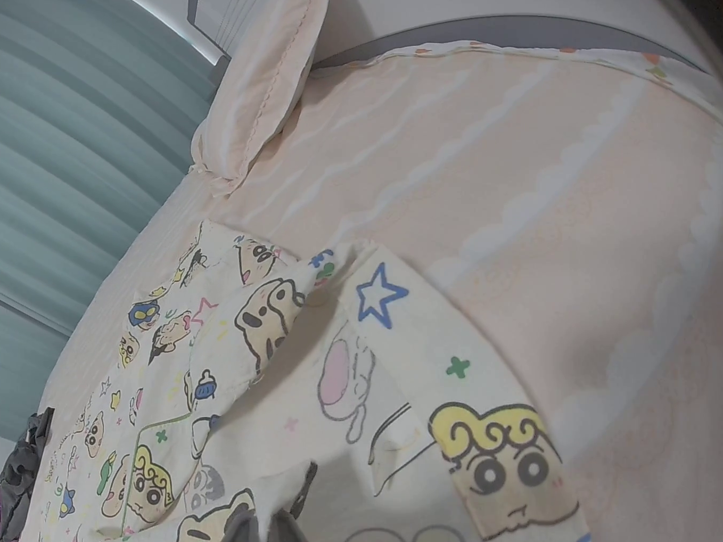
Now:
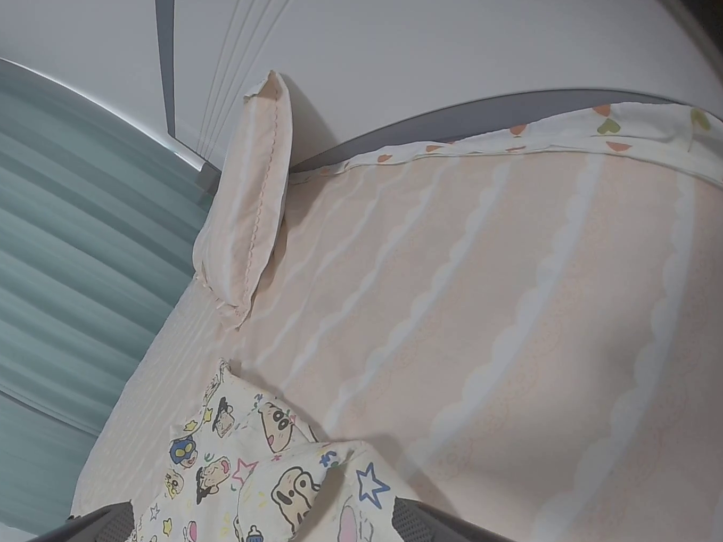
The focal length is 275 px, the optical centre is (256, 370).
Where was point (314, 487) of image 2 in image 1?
[296, 299]
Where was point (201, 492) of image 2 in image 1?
[155, 351]
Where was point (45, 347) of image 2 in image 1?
[23, 240]
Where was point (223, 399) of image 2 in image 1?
[198, 252]
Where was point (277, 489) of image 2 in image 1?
[244, 310]
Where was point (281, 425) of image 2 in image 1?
[261, 257]
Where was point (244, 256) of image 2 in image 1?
[249, 124]
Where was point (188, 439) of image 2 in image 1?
[152, 303]
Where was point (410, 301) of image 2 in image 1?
[437, 145]
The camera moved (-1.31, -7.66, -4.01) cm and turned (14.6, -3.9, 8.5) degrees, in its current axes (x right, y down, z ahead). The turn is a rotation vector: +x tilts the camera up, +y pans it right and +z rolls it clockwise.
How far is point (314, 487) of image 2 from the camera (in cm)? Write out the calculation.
Same point in image 1: (296, 299)
Lens distortion: too large to triangulate
Depth ~ 16.3 cm
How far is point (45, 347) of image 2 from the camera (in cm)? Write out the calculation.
Same point in image 1: (23, 240)
Lens distortion: too large to triangulate
Depth ~ 141.6 cm
